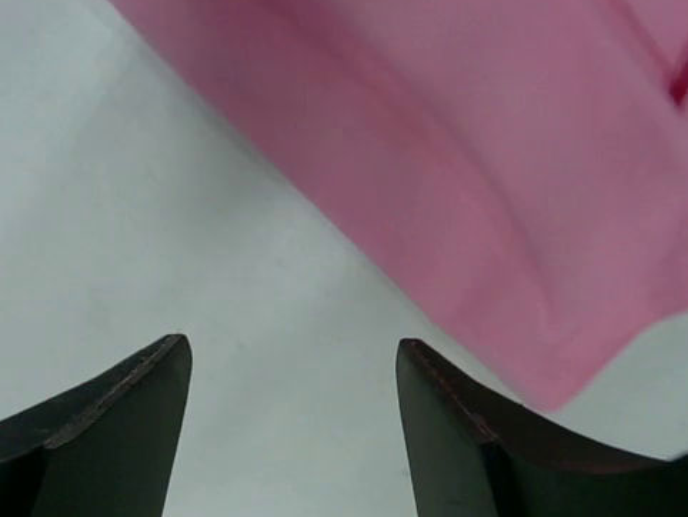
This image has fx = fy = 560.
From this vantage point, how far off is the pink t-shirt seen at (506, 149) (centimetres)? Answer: 22 cm
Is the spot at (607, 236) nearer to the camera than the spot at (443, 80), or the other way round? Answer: The spot at (443, 80)
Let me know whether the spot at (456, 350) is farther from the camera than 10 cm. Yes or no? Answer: Yes
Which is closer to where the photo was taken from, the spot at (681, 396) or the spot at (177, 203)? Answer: The spot at (177, 203)
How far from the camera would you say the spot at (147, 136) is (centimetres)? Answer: 20 cm
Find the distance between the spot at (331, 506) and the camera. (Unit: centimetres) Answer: 31 cm
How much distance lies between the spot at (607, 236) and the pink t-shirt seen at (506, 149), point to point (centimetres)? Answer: 7 cm
